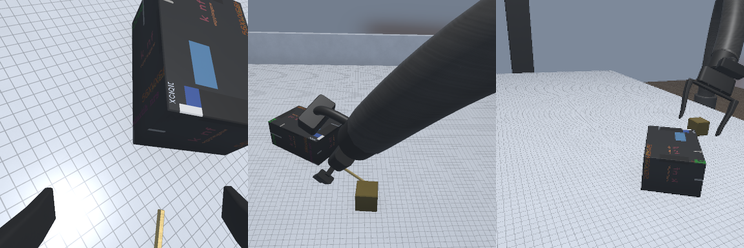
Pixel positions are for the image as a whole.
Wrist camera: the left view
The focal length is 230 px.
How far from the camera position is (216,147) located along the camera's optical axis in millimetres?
200

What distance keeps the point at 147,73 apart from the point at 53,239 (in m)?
0.138

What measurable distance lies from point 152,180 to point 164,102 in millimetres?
73

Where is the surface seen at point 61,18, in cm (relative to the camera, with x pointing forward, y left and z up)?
(22.9, 6.2, 10.5)

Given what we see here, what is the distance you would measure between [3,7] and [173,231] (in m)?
0.244

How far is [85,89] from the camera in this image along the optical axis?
204 millimetres

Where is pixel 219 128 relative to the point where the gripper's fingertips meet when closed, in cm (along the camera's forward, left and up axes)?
(4.3, -6.3, 3.9)

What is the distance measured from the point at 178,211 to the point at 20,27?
0.211 m

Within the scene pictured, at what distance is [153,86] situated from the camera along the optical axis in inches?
6.65

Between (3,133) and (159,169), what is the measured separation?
0.406 feet

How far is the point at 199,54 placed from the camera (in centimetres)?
17.3

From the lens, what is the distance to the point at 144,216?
0.173 m

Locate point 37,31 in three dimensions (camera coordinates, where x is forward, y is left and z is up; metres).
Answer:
(0.214, 0.080, 0.086)

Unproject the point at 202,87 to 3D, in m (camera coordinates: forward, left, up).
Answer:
(0.159, -0.056, 0.026)

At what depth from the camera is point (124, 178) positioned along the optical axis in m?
0.181

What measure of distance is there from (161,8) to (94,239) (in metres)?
0.182

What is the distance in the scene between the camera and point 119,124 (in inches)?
7.87

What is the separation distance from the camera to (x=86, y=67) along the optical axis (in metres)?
0.214

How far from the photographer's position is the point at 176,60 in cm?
16.2
